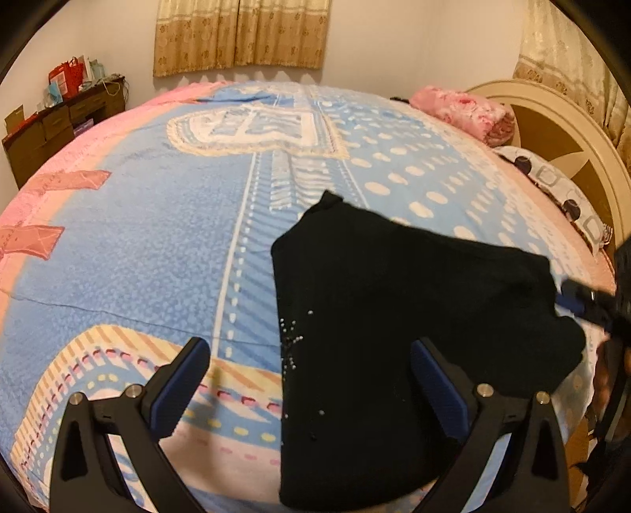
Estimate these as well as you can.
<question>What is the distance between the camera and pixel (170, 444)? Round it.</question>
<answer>approx. 0.09 m</answer>
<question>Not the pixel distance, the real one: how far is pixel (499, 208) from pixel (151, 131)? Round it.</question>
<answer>approx. 0.64 m</answer>
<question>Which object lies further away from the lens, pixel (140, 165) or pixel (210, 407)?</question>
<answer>pixel (140, 165)</answer>
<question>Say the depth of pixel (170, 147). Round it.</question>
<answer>approx. 0.29 m</answer>
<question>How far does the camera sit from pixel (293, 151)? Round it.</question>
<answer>approx. 0.31 m</answer>
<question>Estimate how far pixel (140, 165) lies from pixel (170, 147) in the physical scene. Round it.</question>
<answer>approx. 0.06 m</answer>
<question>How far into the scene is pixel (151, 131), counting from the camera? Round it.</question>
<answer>approx. 0.32 m</answer>
